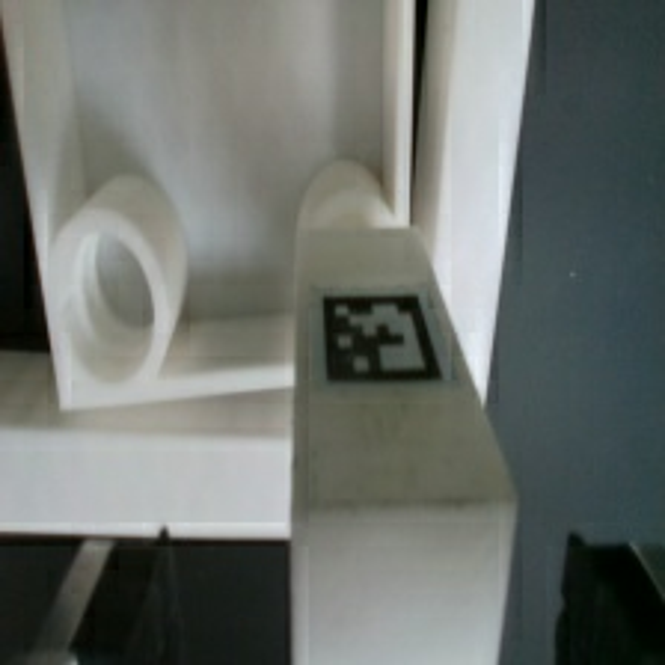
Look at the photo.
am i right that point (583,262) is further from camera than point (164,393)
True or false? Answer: True.
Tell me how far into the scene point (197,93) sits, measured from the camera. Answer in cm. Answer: The camera depth at point (197,93) is 15.2 cm.
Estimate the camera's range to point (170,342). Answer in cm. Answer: From where the picture was taken, point (170,342) is about 15.9 cm away.
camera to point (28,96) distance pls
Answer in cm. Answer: From the lens, point (28,96) is about 12.3 cm away.
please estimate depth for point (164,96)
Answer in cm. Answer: Along the camera's viewing axis, point (164,96) is 15.1 cm out.
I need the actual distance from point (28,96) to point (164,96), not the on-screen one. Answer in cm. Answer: The segment joining point (28,96) and point (164,96) has a length of 3.9 cm.
